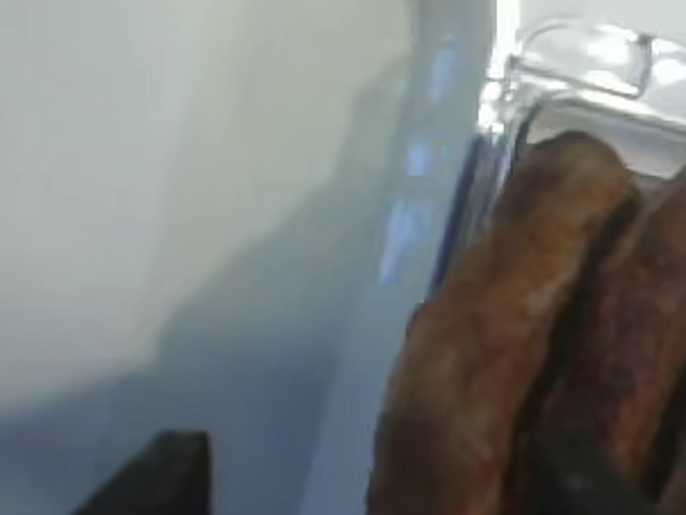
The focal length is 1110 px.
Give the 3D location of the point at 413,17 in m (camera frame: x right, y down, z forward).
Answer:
(0.013, -0.045, 0.208)

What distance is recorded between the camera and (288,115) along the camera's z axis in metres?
0.207

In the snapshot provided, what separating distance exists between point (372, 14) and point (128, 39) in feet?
0.146

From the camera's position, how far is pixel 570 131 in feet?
0.550

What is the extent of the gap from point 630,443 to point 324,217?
3.14 inches

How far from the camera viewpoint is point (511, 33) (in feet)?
0.611

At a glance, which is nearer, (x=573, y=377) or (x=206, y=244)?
(x=573, y=377)

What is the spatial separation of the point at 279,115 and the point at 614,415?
8.9 cm

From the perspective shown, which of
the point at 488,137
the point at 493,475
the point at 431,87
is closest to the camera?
the point at 493,475

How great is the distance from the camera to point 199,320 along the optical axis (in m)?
0.208

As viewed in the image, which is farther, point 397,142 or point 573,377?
point 397,142

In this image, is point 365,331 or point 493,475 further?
point 365,331

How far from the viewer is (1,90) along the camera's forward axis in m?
0.199

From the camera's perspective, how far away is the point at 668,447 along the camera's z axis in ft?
0.529

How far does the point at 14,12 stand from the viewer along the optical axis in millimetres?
198

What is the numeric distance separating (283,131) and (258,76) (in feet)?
0.036

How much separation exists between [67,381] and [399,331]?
0.204ft

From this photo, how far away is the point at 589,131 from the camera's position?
0.551 feet

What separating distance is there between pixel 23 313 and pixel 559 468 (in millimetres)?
126

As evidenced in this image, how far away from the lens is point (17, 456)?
20.7cm

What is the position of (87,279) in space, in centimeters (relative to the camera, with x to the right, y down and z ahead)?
(-4.7, 0.4, 20.5)

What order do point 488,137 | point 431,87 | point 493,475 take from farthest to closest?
1. point 431,87
2. point 488,137
3. point 493,475

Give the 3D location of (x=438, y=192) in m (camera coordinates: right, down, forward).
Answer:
(0.017, -0.011, 0.193)
